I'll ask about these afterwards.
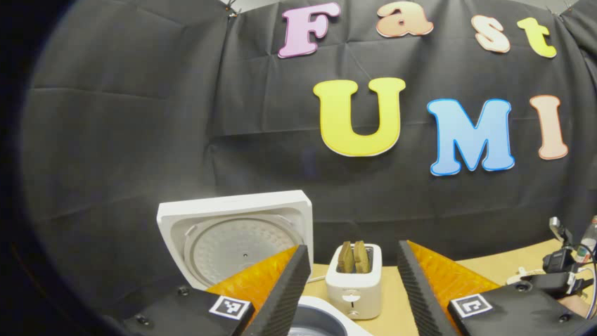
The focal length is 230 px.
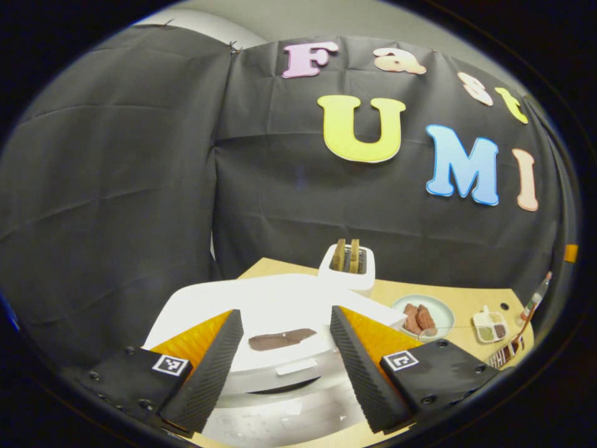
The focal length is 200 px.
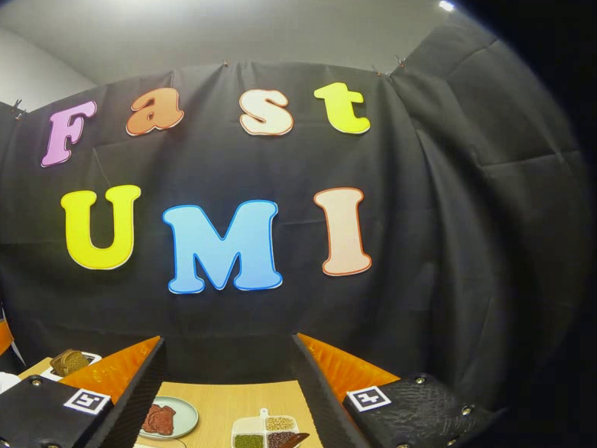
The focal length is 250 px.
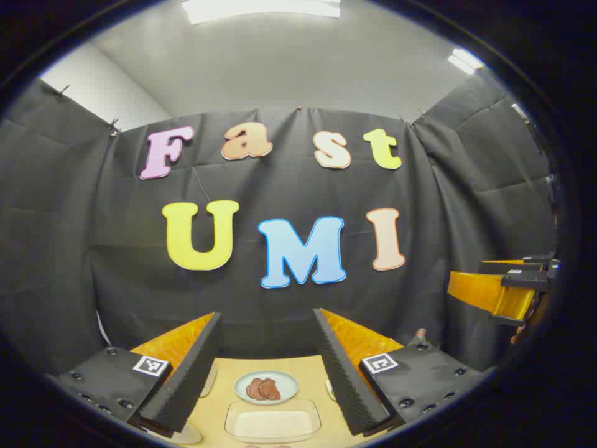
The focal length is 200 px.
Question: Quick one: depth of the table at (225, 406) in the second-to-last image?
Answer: 47.4 centimeters

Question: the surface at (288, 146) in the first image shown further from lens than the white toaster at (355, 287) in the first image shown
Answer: Yes

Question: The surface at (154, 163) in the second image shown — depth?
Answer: 59.2 centimeters

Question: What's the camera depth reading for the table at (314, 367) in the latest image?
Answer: 61.5 centimeters

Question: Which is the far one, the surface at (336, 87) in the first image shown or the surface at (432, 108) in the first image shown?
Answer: The surface at (336, 87) in the first image shown

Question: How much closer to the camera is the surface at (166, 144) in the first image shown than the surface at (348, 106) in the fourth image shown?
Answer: 128.5 centimeters

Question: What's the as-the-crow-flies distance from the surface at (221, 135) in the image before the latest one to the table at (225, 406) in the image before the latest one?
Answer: 97.3 centimeters

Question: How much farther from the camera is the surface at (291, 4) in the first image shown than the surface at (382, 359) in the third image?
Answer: 14.7 centimeters

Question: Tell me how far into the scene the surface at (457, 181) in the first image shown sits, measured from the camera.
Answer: 68.4 centimeters

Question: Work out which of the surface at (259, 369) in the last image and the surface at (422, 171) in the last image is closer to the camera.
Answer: The surface at (259, 369) in the last image

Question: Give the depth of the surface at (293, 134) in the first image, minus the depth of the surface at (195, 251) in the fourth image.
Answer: 14.2 centimeters

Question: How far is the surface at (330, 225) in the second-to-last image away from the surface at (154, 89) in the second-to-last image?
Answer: 91.8 centimeters

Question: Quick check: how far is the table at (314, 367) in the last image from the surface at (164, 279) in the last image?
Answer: 78.3 centimeters

